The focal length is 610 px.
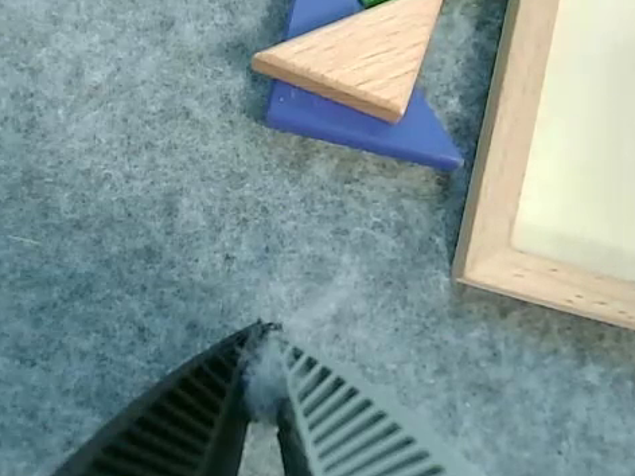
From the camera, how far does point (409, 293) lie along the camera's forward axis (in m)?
0.14

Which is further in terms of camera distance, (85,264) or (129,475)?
(85,264)

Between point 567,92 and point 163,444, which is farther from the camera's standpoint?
point 567,92

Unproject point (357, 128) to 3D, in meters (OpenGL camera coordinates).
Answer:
(0.009, 0.025, -0.138)

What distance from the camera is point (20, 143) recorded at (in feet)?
0.45

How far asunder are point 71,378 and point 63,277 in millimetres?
22

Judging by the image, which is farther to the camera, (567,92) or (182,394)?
(567,92)

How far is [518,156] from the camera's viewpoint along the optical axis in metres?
0.14

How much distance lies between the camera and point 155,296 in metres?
0.14

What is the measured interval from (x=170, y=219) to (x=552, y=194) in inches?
3.61

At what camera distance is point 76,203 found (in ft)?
0.45

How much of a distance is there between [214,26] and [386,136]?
5.0 cm

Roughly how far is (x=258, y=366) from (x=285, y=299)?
0.03m

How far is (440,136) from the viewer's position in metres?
0.14

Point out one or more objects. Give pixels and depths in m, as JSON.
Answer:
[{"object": "dark blue triangle", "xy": [334, 112], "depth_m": 0.138}]

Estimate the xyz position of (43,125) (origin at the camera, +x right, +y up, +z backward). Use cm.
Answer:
(-6.3, 2.6, -14.0)

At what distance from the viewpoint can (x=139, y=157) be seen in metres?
0.14

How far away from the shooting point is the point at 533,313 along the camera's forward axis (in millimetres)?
146
